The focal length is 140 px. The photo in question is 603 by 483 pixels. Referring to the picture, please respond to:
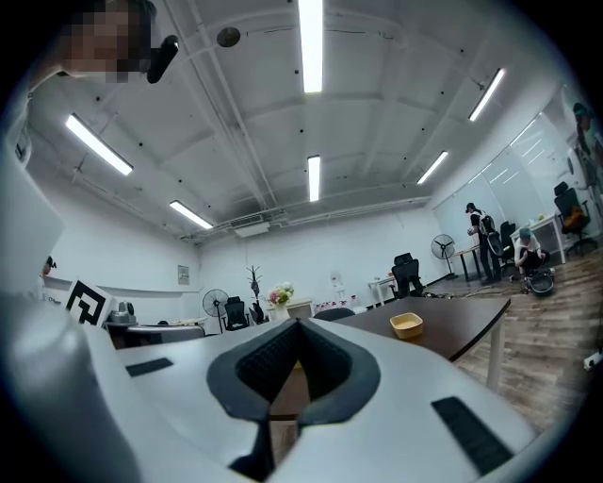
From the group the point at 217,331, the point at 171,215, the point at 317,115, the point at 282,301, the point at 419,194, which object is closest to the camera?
the point at 282,301

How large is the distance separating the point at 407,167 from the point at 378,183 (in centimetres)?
103.4

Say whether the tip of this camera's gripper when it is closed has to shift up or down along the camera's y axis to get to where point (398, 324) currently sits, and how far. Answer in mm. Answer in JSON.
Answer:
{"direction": "down", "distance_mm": 302}

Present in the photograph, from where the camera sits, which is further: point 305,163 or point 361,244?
point 361,244

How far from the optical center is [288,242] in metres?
3.938

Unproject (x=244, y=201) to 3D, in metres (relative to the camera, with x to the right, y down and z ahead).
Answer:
(-1.409, -1.140, 3.301)

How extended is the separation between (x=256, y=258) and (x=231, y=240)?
1046mm

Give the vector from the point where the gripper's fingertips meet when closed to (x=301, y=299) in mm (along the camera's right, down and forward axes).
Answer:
(0, 1205, 3209)

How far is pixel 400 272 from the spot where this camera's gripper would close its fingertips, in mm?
2643

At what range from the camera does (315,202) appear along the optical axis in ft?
13.181

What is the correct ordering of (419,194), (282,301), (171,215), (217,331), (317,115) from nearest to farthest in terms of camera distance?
(282,301) → (317,115) → (171,215) → (217,331) → (419,194)

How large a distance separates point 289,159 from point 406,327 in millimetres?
3157

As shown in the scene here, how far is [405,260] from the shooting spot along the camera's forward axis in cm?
208.7

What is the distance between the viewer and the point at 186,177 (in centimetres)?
210.1

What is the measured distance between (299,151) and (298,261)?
102.80 inches

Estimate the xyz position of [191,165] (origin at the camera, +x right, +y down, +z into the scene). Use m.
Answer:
(-1.930, -1.442, 1.936)

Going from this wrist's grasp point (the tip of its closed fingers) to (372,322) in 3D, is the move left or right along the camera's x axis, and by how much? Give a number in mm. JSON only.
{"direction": "right", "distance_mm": 413}

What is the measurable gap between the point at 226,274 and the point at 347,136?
451.6cm

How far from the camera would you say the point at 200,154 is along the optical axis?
6.003 ft

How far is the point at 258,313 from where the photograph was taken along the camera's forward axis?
2.894 m

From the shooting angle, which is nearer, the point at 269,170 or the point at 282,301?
the point at 282,301

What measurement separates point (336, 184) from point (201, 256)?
465.9 centimetres

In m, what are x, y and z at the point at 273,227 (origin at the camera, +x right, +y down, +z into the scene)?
(-0.811, -0.573, 4.107)

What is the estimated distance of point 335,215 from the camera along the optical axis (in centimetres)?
367.2

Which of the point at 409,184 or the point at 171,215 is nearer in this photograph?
the point at 171,215

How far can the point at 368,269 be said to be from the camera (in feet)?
11.541

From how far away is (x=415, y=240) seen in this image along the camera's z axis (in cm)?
364.2
